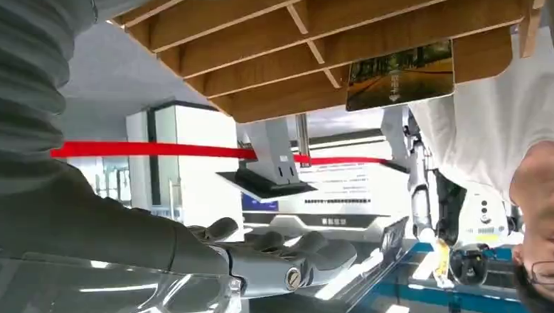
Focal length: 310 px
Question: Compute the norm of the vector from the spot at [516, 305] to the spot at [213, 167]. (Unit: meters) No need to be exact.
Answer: 3.8m

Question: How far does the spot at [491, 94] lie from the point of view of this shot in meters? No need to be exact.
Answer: 0.7m

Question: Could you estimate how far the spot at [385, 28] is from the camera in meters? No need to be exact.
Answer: 0.2m

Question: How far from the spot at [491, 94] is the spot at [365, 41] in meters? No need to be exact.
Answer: 0.7m

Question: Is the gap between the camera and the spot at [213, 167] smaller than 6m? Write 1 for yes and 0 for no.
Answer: 1

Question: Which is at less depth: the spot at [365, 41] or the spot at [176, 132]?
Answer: the spot at [365, 41]

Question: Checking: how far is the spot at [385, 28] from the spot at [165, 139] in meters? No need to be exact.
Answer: 3.6m

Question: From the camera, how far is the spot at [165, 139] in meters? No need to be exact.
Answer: 3.5m

